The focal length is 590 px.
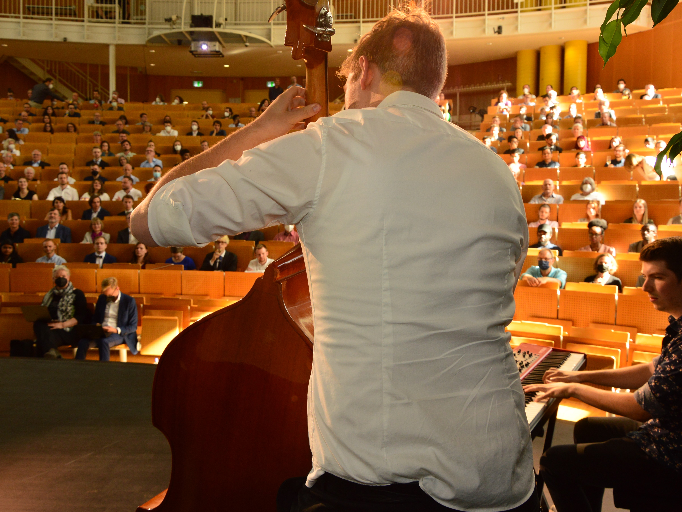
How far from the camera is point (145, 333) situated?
470cm

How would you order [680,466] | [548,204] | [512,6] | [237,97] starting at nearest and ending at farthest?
[680,466] < [548,204] < [512,6] < [237,97]

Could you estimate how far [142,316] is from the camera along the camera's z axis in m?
5.32

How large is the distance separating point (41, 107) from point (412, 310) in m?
14.8

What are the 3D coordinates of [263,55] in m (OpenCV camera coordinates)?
(-2.04, -5.29, 15.59)

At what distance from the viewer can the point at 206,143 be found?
894 centimetres

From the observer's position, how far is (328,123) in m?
0.81

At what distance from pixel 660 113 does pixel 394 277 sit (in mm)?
10988

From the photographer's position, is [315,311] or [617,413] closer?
[315,311]

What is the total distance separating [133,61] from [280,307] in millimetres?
17132

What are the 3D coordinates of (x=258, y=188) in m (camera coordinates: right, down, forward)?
(-0.11, -0.09, 0.78)

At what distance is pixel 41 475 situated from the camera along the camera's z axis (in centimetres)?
215

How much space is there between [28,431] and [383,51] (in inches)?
94.2

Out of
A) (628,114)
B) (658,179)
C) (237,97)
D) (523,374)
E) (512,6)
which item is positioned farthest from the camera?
(237,97)

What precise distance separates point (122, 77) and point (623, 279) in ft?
54.8

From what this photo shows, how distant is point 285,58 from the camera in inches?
615

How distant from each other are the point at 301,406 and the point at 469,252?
48 centimetres

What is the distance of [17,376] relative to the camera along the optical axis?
327 centimetres

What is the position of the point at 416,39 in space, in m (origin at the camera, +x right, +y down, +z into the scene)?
(0.11, -0.33, 0.89)

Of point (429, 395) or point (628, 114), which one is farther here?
point (628, 114)

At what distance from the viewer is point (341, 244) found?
80 centimetres

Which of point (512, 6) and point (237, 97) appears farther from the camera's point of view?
point (237, 97)

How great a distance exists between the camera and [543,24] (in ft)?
44.0
